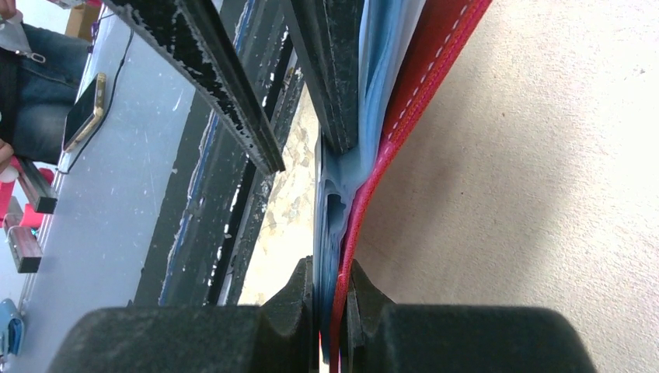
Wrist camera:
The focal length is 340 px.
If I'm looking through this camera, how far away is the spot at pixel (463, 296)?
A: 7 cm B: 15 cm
B: 15 cm

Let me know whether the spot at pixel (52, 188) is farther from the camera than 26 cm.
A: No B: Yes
B: Yes

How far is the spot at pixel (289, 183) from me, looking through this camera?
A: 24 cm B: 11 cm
A: 24 cm

